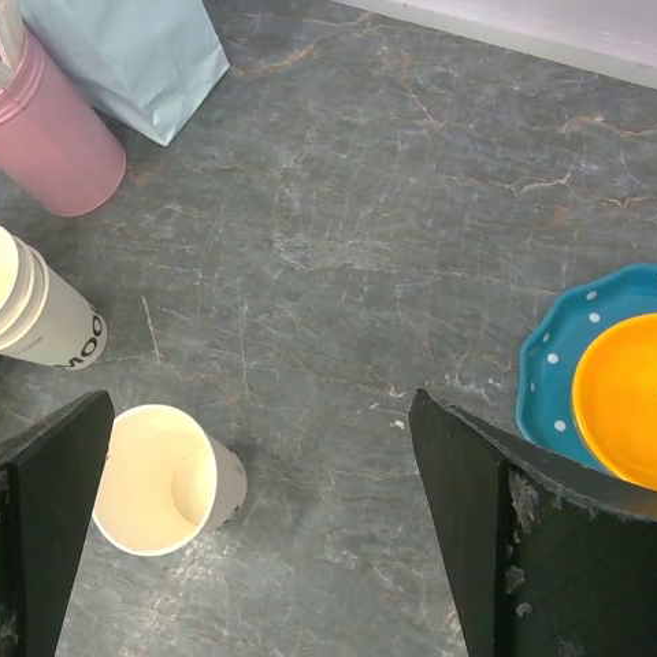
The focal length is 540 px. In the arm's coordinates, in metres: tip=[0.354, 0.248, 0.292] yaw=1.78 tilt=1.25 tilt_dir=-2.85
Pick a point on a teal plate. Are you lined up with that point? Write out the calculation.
Teal plate: at (585, 311)
Spot straight below the gripper: (354, 489)
Offset right in the image ≈ 0.177 m
Offset up in the image ≈ 0.118 m
Image right, in the arm's axes = (cos(yaw), sin(yaw)) = (cos(1.78), sin(1.78)) = (-0.208, 0.978)
Image up, in the arm's axes = (-sin(yaw), cos(yaw)) = (-0.978, -0.208)
Move = offset right × image right + offset up × image up = 0.177 × (-0.208, 0.978) + 0.118 × (-0.978, -0.208) = (-0.152, 0.149) m
New position = tip + move = (0.354, 0.248) + (-0.152, 0.149) = (0.202, 0.397) m
Distance to move = √((-0.152)² + 0.149²) = 0.213 m
Lined up (within 0.02 m)? 0.213 ≥ 0.02, so no
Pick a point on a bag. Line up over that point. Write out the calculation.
Bag: at (143, 60)
Spot straight below the gripper: (354, 489)
Offset right in the image ≈ -0.151 m
Offset up in the image ≈ 0.361 m
Image right, in the arm's axes = (cos(yaw), sin(yaw)) = (cos(1.78), sin(1.78)) = (-0.208, 0.978)
Image up, in the arm's axes = (-sin(yaw), cos(yaw)) = (-0.978, -0.208)
Move = offset right × image right + offset up × image up = -0.151 × (-0.208, 0.978) + 0.361 × (-0.978, -0.208) = (-0.322, -0.223) m
New position = tip + move = (0.354, 0.248) + (-0.322, -0.223) = (0.032, 0.025) m
Distance to move = √((-0.322)² + (-0.223)²) = 0.392 m
Lined up already (within 0.02 m)? 0.392 ≥ 0.02, so no
